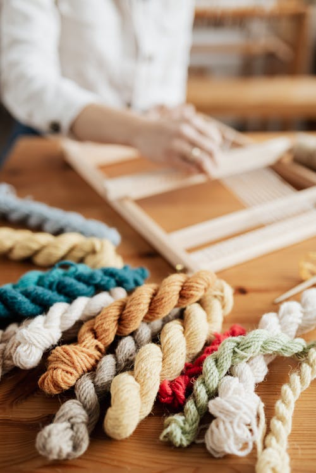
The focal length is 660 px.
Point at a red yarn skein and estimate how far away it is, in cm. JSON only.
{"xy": [192, 373], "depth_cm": 62.6}
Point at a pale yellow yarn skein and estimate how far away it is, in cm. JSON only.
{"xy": [164, 360], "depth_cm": 61.8}
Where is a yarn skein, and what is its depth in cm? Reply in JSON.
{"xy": [121, 325], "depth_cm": 65.0}
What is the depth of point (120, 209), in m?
0.885
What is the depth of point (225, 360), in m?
0.608
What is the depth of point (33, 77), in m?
0.970
